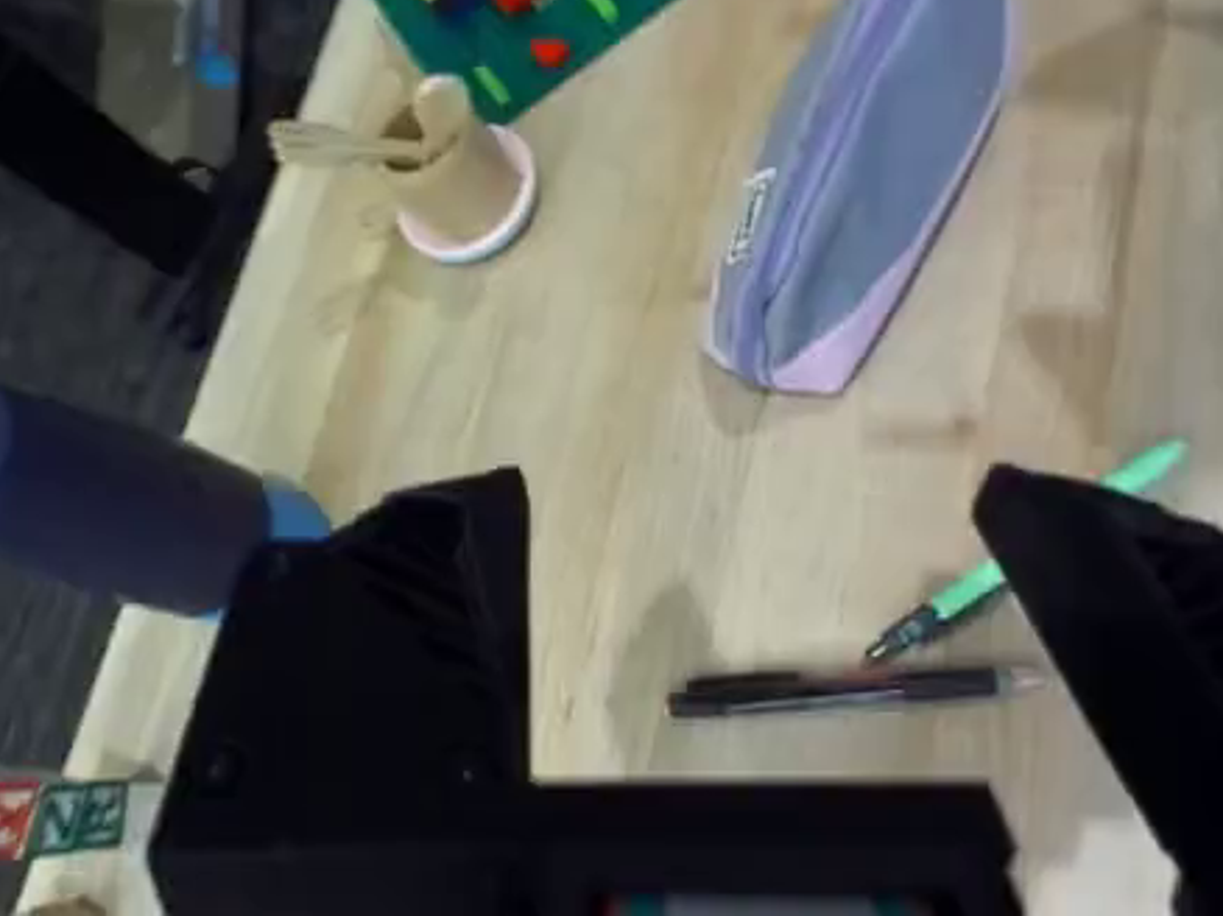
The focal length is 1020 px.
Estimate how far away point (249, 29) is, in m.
1.91
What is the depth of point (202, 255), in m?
1.69
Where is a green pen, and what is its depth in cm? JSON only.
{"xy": [925, 626], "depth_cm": 40.0}
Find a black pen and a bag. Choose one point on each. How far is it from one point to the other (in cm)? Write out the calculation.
Black pen: pixel (758, 691), depth ≈ 41.6 cm
Bag: pixel (894, 93), depth ≈ 39.4 cm
Gap in the image plane ≈ 24.2 cm
Depth gap = 41.6 - 39.4 = 2.2 cm
Total distance = sqrt(gap in the image plane^2 + depth gap^2) = sqrt(24.2^2 + 2.2^2) = 24.3 cm
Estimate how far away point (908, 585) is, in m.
0.42
